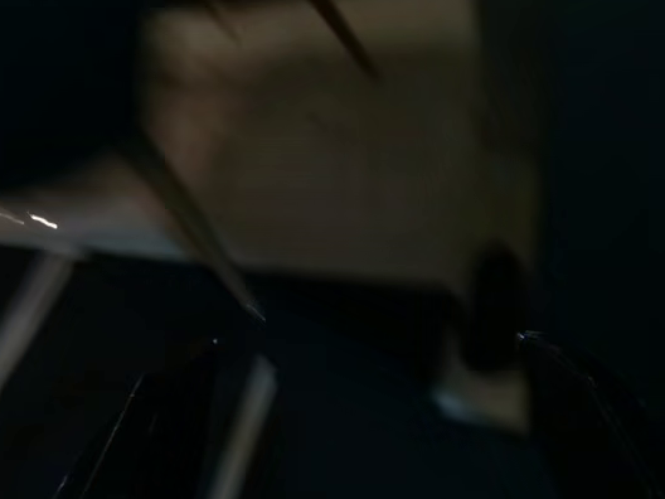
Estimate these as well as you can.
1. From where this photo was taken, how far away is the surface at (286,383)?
0.777 metres
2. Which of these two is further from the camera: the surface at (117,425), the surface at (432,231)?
the surface at (432,231)
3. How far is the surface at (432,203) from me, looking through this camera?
0.906 metres
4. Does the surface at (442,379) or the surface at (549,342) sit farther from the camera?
the surface at (442,379)
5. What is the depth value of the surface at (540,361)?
0.097 metres
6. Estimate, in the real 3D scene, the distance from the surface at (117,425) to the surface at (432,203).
0.863 metres
